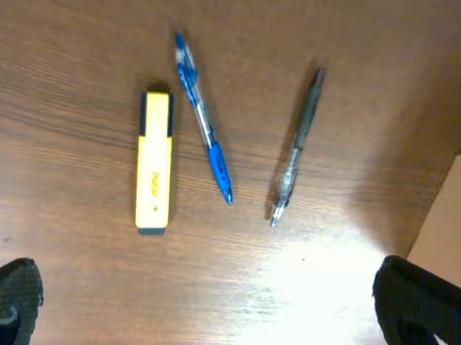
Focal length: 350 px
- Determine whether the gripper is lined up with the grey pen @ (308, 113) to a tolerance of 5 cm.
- no
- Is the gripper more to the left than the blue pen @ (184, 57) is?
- no
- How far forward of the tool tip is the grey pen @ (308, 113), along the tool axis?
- around 21.0 cm
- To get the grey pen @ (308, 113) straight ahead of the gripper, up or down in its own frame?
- down
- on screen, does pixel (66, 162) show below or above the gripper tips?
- above
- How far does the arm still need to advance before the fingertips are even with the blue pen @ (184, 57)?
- around 19.4 cm
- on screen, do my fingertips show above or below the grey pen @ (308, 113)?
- below
